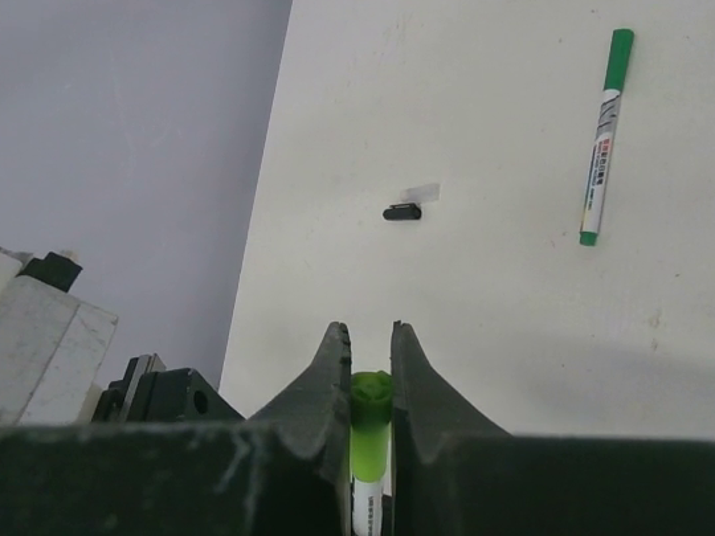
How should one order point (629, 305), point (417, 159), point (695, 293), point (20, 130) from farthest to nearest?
point (20, 130) > point (417, 159) > point (629, 305) > point (695, 293)

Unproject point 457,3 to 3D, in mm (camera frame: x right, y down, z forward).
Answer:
(89, -234, 454)

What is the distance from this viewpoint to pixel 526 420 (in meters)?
0.327

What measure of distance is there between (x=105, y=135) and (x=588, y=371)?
660 millimetres

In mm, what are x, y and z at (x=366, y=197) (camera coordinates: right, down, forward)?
(9, -68, 506)

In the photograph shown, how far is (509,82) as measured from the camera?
39.1cm

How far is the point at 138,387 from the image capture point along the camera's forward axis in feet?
0.601

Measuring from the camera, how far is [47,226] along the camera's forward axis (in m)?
0.658

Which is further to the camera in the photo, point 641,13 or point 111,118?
point 111,118

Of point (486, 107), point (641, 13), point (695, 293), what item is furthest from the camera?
point (486, 107)

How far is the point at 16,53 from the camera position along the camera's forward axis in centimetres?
63.8

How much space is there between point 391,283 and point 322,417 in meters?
0.374

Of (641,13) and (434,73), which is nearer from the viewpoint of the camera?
(641,13)

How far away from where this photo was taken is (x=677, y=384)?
10.30 inches

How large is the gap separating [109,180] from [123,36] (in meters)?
0.197

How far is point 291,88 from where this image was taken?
67.7 centimetres

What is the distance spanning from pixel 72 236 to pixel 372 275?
432mm

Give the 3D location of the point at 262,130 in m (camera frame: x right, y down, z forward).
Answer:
(-0.149, -0.218, 0.826)

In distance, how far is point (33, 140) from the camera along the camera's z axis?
64.8 cm

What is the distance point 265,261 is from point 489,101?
13.76 inches

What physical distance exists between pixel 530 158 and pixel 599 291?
0.111 metres

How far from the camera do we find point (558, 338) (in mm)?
320

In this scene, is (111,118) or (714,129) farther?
(111,118)
